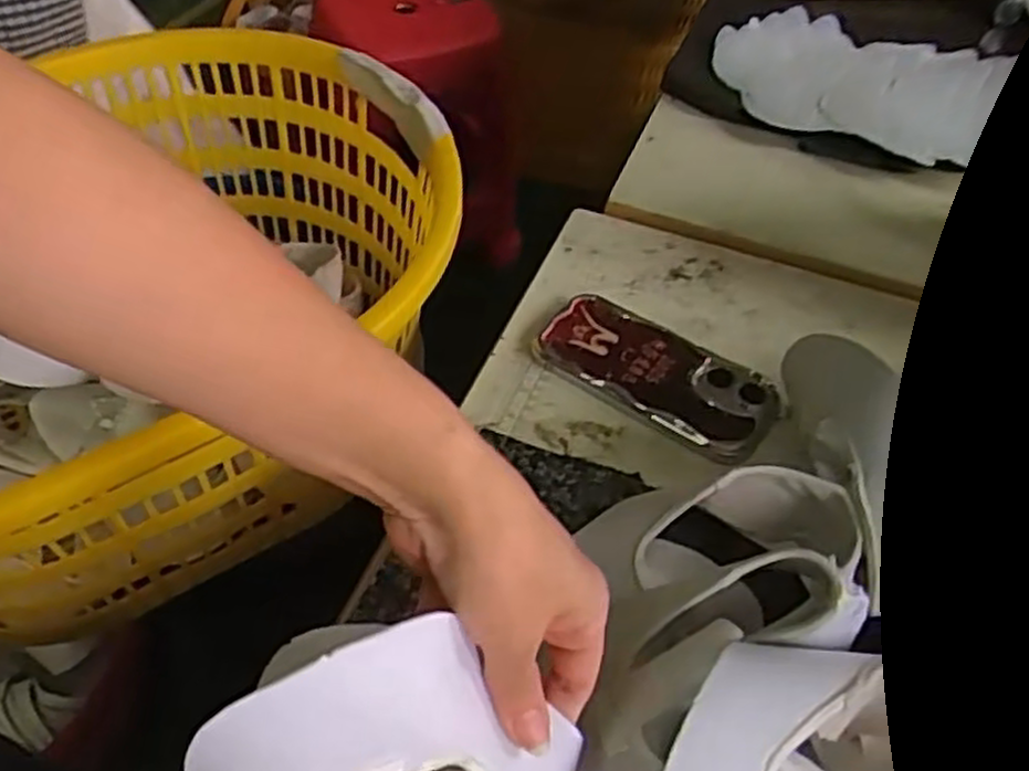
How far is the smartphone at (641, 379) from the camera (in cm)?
60.2
